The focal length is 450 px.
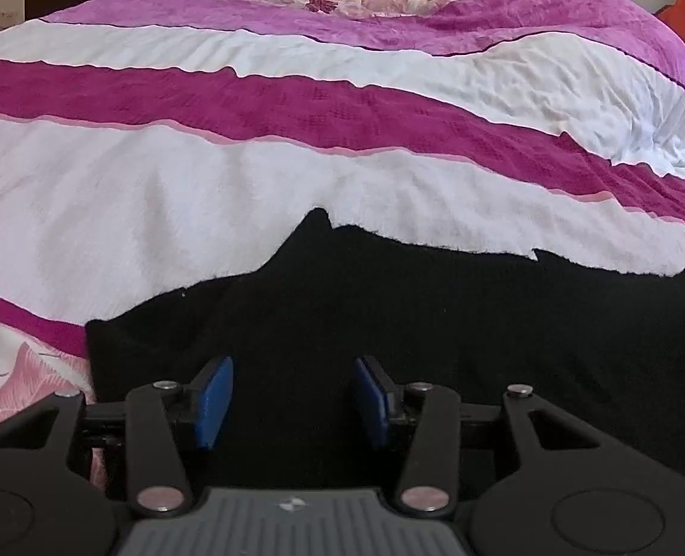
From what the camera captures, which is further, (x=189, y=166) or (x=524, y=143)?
(x=524, y=143)

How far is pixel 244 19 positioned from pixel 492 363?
858 mm

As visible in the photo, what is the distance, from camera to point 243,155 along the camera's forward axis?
0.30 metres

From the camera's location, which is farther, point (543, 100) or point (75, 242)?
point (543, 100)

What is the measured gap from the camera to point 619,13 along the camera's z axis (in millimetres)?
736

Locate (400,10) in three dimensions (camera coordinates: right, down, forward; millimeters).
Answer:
(169, -703, 1030)

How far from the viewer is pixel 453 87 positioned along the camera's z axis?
1.808ft

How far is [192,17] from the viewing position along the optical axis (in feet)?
2.49

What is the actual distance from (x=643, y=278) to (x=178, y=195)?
0.33m

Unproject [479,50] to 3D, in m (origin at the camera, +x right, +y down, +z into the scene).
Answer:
(0.250, -0.393, 0.690)

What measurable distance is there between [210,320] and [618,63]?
0.81 metres

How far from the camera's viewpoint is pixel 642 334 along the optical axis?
229 millimetres

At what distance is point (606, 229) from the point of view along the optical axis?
1.103 ft

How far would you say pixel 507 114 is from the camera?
547mm

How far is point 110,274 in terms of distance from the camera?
191 mm

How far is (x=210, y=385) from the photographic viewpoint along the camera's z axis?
0.378 feet

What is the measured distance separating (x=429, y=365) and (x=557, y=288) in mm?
116

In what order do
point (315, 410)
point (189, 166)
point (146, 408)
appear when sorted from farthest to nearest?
point (189, 166), point (315, 410), point (146, 408)

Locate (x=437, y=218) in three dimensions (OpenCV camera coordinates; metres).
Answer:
(0.061, -0.038, 0.282)

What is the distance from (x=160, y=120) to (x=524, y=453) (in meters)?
0.35

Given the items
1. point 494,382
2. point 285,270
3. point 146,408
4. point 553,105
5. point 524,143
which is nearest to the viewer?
point 146,408

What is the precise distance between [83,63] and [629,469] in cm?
62.6

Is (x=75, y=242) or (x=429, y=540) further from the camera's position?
(x=75, y=242)
